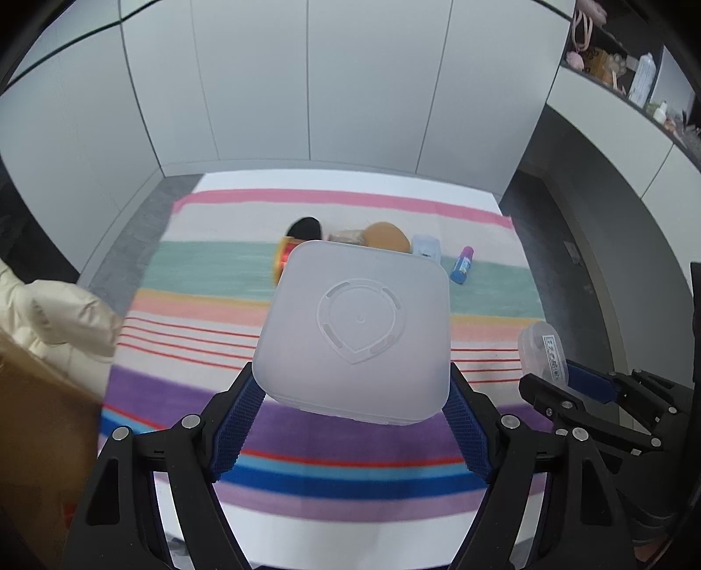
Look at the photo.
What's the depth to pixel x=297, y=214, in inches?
The depth is 14.2 in.
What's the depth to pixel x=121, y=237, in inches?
The depth is 36.6 in.
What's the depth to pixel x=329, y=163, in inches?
The depth is 42.7 in.
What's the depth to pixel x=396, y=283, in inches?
The depth is 4.8 in.
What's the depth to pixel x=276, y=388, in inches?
The depth is 3.9 in.
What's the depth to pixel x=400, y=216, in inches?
The depth is 14.5 in.
